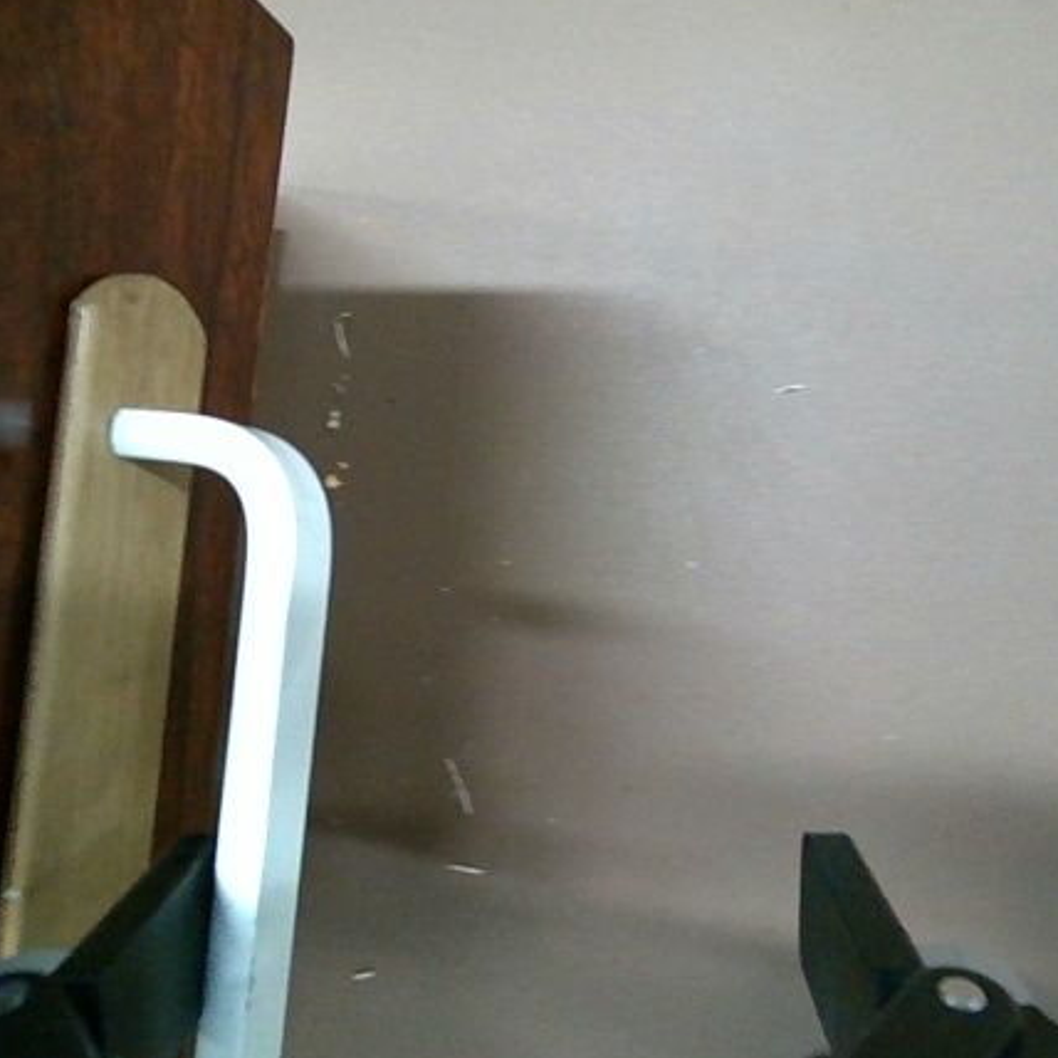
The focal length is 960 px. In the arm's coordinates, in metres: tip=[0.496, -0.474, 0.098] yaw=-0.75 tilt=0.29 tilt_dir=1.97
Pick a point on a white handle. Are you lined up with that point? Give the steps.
White handle: at (263, 468)
Going straight down, the gripper lands at: (649, 723)
Offset right in the image: about -0.028 m
Offset up in the image: about 0.065 m
Image right, in the arm's axes = (cos(yaw), sin(yaw)) = (cos(-0.75), sin(-0.75)) = (0.732, -0.682)
Image up, in the arm's axes = (-sin(yaw), cos(yaw)) = (0.682, 0.732)
Move = offset right * image right + offset up * image up = -0.028 * (0.732, -0.682) + 0.065 * (0.682, 0.732) = (0.024, 0.067) m
Goal = tip + move = (0.496, -0.474) + (0.024, 0.067) = (0.520, -0.407) m
Length of the move = sqrt(0.024^2 + 0.067^2) = 0.071 m
Lined up (within 0.02 m)? 0.071 >= 0.02, so no
